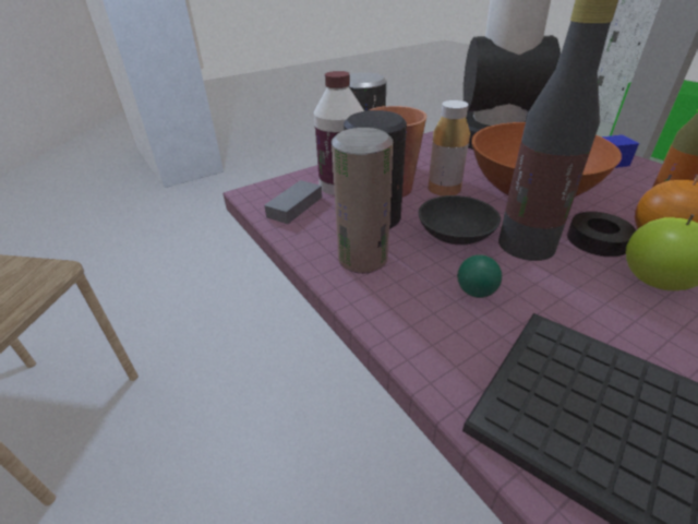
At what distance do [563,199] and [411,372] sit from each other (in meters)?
0.220

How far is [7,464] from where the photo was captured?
0.915m

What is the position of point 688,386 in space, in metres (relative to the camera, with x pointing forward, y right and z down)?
(0.284, 0.235, 0.086)

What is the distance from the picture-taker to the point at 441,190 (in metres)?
0.541

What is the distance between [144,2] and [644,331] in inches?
94.05

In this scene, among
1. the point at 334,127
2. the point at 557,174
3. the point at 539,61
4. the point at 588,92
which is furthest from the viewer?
the point at 539,61

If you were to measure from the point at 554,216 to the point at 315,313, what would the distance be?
123.2 cm

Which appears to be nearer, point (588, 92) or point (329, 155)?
point (588, 92)

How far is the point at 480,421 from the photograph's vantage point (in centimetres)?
27.1

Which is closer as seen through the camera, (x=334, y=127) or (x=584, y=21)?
(x=584, y=21)

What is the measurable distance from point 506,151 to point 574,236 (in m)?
0.195

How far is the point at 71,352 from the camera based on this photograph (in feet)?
4.726

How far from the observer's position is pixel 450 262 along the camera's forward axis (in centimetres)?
43.0

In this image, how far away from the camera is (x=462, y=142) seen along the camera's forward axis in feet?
1.648

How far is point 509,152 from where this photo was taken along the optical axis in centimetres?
59.0

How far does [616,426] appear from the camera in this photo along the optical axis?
10.34 inches

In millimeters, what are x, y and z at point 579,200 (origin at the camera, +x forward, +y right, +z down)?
(527, 295, -79)

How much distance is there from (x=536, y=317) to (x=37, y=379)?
5.203 feet

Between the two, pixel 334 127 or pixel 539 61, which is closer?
pixel 334 127

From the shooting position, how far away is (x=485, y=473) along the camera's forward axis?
0.848 feet

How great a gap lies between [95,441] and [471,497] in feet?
3.416

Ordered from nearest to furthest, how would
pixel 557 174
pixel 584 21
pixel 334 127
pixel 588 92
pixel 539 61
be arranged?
1. pixel 584 21
2. pixel 588 92
3. pixel 557 174
4. pixel 334 127
5. pixel 539 61

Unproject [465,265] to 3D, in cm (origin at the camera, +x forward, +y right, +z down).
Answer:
(37.2, 10.5, 0.3)
